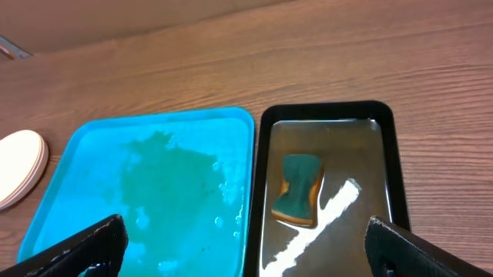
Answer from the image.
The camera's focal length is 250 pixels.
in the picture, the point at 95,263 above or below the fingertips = below
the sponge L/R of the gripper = right
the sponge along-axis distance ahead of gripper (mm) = 191
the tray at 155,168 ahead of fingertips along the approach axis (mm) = 316
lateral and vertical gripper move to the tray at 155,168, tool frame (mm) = 164 to the left; 169 down
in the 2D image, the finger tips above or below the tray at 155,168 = below
